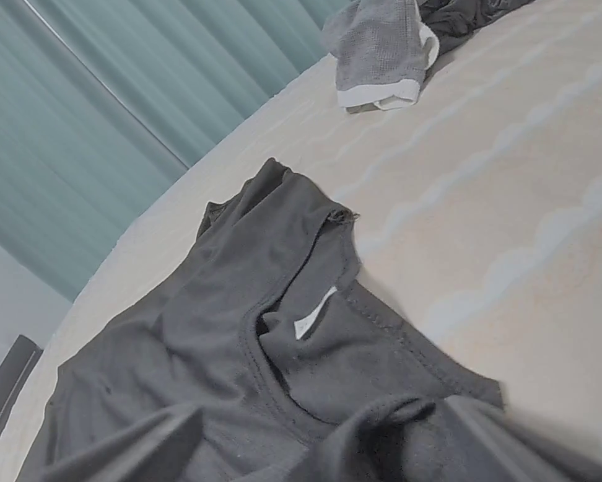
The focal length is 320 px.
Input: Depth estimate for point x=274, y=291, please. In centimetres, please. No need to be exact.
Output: approx. 21 centimetres
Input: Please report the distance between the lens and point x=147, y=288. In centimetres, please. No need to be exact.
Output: approx. 47 centimetres
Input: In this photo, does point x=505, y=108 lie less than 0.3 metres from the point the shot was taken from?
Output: yes
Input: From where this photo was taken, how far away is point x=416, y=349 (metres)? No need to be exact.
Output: approx. 0.12 metres
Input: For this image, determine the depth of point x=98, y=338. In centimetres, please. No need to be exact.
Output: approx. 45 centimetres
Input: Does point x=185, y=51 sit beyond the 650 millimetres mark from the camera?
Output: yes
